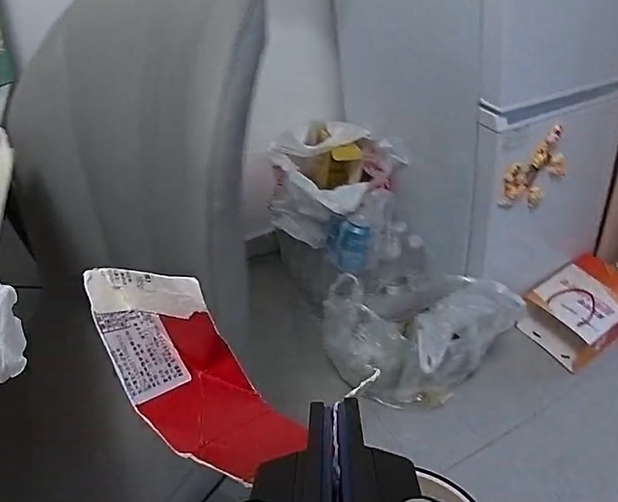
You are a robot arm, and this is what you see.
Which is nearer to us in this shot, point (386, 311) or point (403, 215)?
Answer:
point (386, 311)
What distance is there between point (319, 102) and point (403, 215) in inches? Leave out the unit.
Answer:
14.2
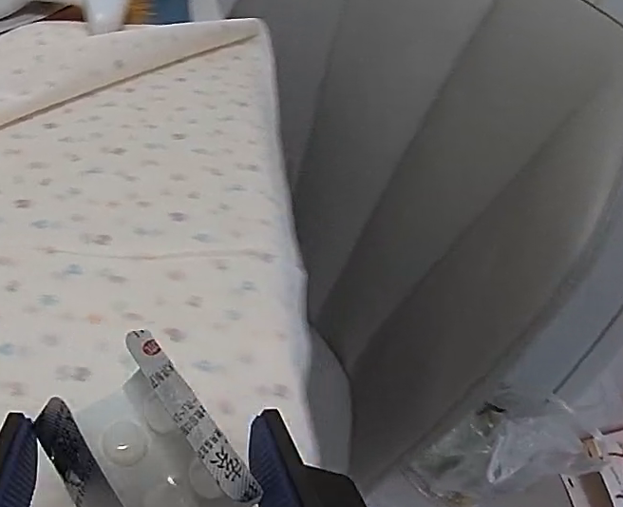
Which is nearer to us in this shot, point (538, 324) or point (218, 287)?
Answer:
point (218, 287)
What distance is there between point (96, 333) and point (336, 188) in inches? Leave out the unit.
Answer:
17.1
